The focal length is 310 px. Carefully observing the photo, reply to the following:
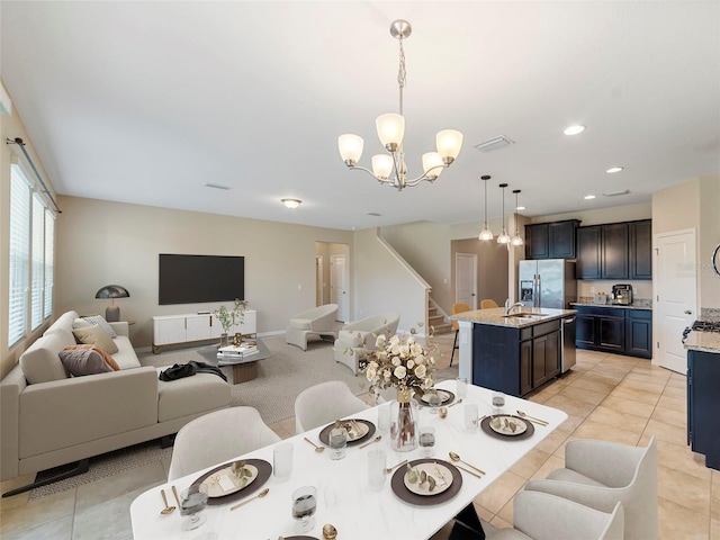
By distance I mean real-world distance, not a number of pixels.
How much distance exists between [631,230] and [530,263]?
1703mm

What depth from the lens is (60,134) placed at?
2945 mm

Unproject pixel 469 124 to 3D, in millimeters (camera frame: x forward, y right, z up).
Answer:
(2674, 941, 1250)

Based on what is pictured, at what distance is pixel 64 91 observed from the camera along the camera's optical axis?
7.40ft

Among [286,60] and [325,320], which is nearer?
[286,60]

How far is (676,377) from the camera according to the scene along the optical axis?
172 inches

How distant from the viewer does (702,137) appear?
2.96 metres

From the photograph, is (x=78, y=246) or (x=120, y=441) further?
(x=78, y=246)

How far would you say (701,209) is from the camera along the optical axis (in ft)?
13.7

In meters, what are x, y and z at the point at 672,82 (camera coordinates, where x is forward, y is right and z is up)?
(2.12, 2.13, 1.28)

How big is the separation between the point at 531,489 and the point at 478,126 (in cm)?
261

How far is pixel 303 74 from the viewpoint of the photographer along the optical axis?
2047 mm

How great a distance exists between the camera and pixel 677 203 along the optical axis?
452 centimetres

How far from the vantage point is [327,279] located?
1046 centimetres

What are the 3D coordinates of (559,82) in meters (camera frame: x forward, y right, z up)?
(2.10, 1.34, 1.26)

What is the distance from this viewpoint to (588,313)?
5.93 m

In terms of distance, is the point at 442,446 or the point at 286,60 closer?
the point at 442,446

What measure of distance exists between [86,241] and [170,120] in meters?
4.23

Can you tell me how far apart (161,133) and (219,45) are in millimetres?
1525

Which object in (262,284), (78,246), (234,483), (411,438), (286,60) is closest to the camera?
(234,483)

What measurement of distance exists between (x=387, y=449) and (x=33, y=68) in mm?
3136

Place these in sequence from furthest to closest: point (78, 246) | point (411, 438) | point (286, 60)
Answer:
point (78, 246) > point (286, 60) > point (411, 438)

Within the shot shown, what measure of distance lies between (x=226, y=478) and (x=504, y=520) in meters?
1.73
